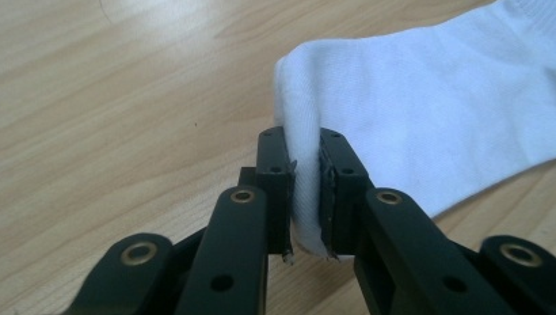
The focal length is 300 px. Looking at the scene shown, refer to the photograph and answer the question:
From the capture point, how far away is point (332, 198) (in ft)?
0.270

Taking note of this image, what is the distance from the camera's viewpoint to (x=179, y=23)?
0.589 feet

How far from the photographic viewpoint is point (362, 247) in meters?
0.077

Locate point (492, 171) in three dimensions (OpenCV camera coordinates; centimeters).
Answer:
(9.6, 0.6, 13.0)

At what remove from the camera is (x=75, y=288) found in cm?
11.9

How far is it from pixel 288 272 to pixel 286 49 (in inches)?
4.75

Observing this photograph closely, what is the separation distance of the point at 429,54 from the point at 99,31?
0.191 metres

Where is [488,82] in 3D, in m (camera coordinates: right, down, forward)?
(0.110, -0.039, 0.152)

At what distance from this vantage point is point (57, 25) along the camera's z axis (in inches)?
7.04

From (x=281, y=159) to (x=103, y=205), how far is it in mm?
95

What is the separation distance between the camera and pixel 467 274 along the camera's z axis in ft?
0.164

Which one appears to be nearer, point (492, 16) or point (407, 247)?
point (407, 247)

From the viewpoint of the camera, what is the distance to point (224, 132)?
0.149 meters

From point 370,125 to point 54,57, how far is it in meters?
0.179

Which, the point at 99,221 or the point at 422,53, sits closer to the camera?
the point at 99,221

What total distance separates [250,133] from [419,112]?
0.082m

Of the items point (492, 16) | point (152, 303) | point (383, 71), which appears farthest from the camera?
point (492, 16)

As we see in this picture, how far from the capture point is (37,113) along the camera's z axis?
0.153m

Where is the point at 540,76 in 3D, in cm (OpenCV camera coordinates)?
(13.7, -4.2, 15.2)

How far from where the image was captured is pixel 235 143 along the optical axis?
146 mm

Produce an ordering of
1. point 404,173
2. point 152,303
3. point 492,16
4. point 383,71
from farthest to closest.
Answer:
point 492,16, point 383,71, point 404,173, point 152,303

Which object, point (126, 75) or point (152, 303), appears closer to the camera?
point (152, 303)

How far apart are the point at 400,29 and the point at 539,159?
10.1 cm
